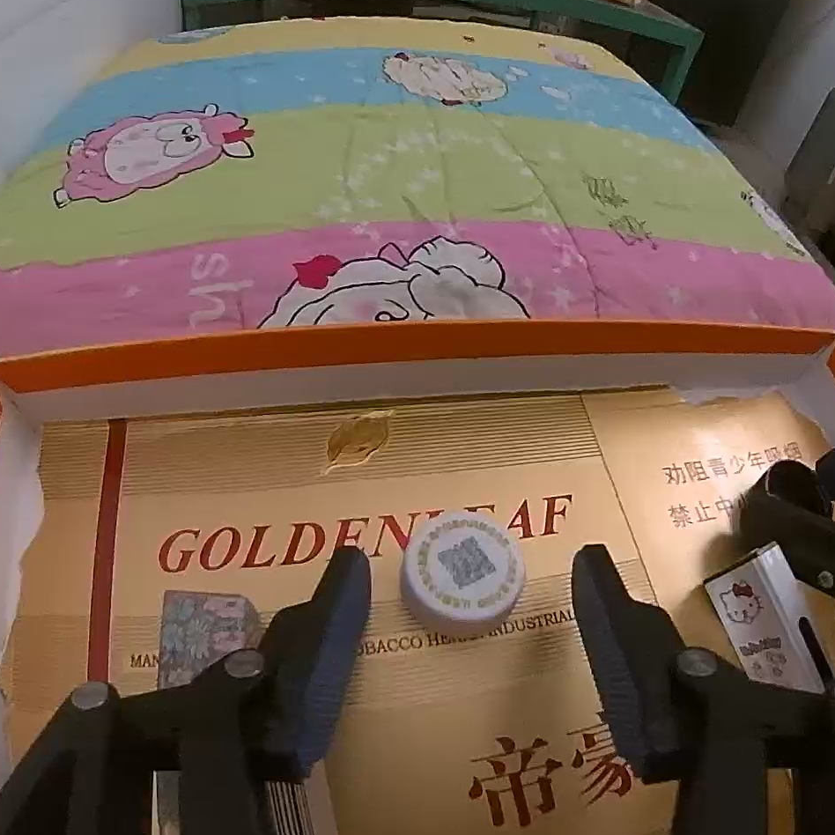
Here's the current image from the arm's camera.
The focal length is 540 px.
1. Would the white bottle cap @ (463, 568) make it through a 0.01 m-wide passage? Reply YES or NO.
NO.
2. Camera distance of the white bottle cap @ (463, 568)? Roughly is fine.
12 cm.
